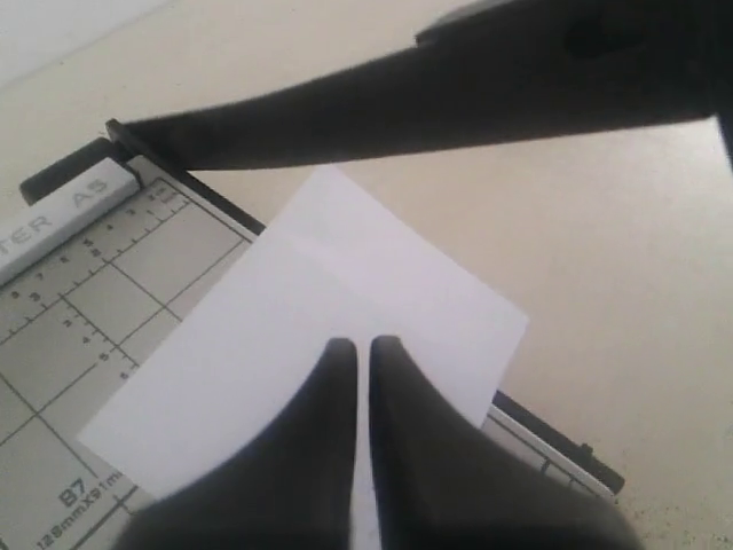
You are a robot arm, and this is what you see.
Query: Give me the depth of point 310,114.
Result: approx. 16.6 cm
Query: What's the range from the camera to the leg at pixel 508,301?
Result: I can't find the leg in this picture.
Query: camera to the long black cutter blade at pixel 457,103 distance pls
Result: approx. 12.3 cm
